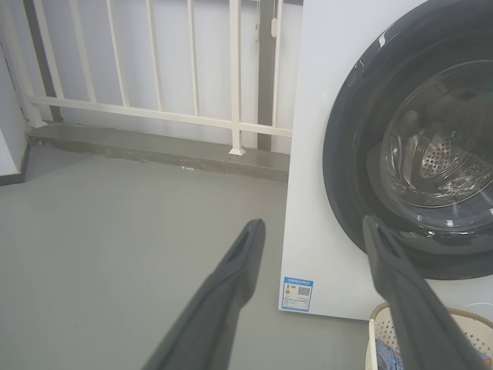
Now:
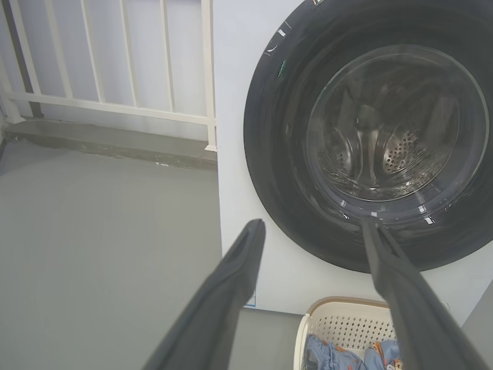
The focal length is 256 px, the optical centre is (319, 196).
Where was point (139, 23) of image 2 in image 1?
[166, 28]
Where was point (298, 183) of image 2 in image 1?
[369, 192]
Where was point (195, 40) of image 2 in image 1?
[222, 45]
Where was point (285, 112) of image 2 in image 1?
[364, 123]
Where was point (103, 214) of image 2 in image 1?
[139, 219]
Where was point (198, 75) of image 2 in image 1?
[224, 80]
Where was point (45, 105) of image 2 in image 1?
[66, 109]
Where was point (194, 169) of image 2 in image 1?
[218, 172]
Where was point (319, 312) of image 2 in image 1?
[380, 317]
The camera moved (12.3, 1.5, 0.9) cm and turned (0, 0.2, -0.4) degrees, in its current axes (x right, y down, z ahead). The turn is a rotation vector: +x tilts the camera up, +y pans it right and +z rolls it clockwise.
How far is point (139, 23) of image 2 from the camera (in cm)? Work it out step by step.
In image 1: (166, 28)
Lens distortion: too large to triangulate
Depth by eye: about 112.2 cm
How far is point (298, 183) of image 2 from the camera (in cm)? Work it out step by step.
In image 1: (369, 192)
Lens distortion: small
Without the rotation = (369, 192) rotated by (0, -0.2, 0.4) degrees = (368, 192)
Shift in x = 368 - 298 = 70 px
Pixels from centre = 368 - 319 = 49 px
Depth = (focal length * move right - pixels from centre * move ahead) / shift = (256 * 12.3 - 49 * 0.9) / 70 = (3148.8 - 44.1) / 70 = 3104.7 / 70 = 44.4 cm
